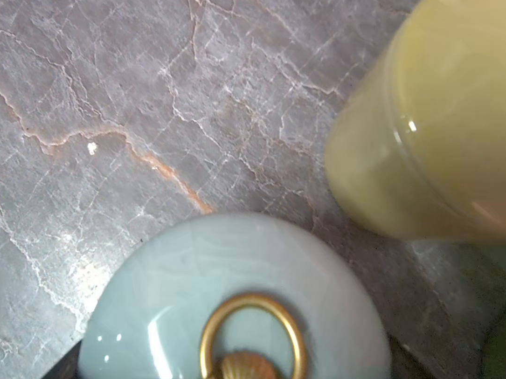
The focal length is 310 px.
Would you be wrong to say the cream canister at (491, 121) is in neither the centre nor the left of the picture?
no
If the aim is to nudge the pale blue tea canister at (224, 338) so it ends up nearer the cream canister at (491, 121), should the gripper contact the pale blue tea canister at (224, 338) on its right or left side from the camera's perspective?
left
